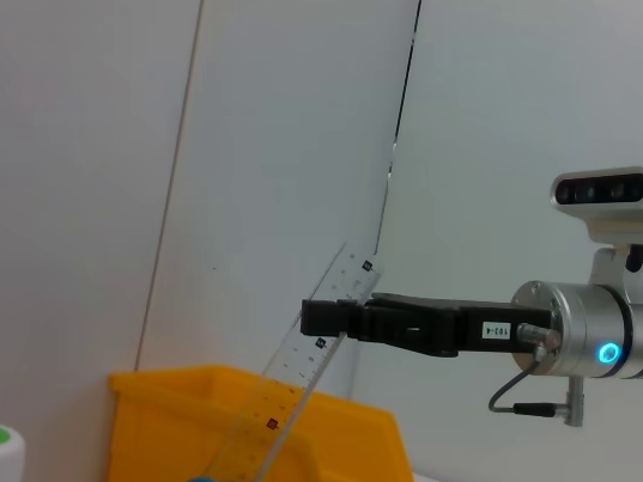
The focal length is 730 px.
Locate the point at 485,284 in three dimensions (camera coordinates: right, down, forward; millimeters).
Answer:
(197, 52, 877)

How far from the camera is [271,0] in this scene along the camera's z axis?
26.72 inches

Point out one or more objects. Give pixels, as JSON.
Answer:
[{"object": "ruler", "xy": [296, 384]}]

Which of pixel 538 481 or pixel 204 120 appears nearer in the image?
pixel 204 120

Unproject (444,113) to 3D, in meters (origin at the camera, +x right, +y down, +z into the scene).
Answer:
(0.156, -0.162, 0.920)

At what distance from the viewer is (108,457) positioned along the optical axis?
1.886 ft

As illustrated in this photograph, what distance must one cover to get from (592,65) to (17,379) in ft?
2.256

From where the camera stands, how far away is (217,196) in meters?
0.649

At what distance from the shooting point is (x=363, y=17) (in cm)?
83.4

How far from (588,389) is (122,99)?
0.586 metres

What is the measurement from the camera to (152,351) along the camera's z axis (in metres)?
0.606

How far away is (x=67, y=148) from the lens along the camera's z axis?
19.71 inches

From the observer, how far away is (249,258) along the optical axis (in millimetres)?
708

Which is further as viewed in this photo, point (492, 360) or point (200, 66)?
point (492, 360)

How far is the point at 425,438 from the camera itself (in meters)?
0.897

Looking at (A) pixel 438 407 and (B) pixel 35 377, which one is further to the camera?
(A) pixel 438 407

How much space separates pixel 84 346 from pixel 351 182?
1.366 feet

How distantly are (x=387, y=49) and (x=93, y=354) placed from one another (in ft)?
1.755
